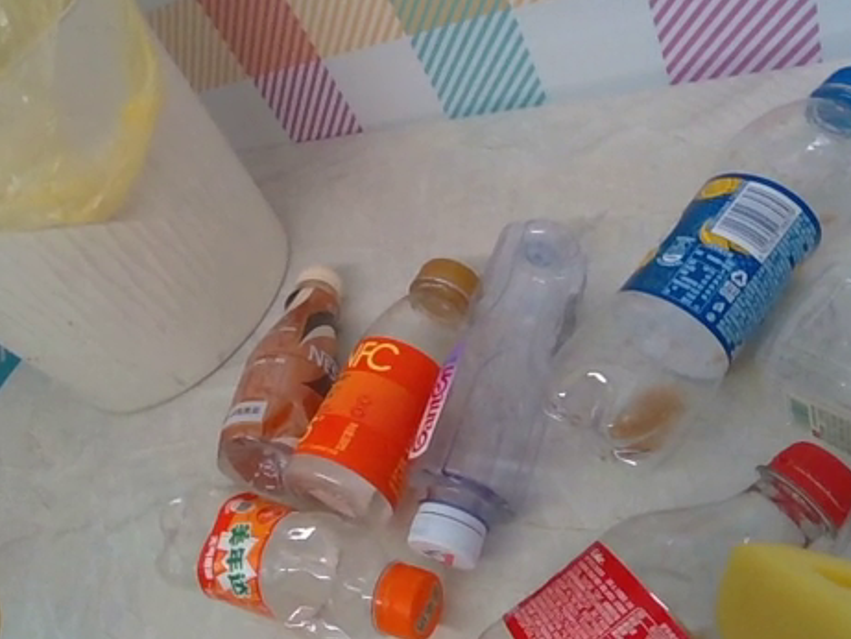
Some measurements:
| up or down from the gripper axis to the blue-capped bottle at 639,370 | down |
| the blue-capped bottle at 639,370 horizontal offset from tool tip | 12.1 cm right |
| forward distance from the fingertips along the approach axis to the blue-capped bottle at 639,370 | 19.1 cm |
